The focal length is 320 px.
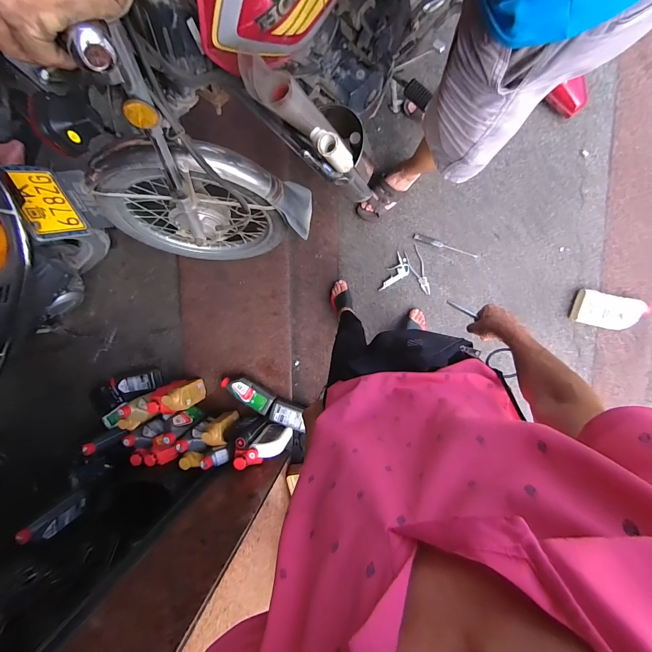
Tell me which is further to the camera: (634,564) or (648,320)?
(648,320)

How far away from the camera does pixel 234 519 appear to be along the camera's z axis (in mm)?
1016

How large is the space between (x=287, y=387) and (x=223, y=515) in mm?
527

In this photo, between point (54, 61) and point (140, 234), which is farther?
point (140, 234)

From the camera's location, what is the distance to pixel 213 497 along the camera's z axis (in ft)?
3.761

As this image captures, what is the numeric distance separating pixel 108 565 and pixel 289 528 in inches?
44.97

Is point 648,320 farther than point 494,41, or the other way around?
point 648,320

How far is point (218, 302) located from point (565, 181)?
56.84 inches

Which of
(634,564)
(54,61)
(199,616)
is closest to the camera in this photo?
(634,564)

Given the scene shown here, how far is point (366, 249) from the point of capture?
129.6 centimetres

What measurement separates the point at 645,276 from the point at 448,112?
1.137 m

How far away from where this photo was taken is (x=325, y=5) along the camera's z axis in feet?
1.878

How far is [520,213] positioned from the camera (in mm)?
1203

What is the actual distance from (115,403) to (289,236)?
1143mm

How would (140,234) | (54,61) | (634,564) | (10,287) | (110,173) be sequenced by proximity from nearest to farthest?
(634,564) < (54,61) < (110,173) < (10,287) < (140,234)

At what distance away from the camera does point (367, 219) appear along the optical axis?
1269 millimetres

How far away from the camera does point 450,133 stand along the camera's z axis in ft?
2.064

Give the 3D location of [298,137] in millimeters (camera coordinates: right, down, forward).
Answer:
(-57, -390, 664)

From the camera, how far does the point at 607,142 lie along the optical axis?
1.141 m

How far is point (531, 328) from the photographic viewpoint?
1.246 metres

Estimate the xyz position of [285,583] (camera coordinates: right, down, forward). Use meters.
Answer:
(-0.032, 0.200, 0.250)

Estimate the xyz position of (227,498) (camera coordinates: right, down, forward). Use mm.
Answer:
(-349, 607, 1133)

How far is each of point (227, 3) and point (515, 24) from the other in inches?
16.33
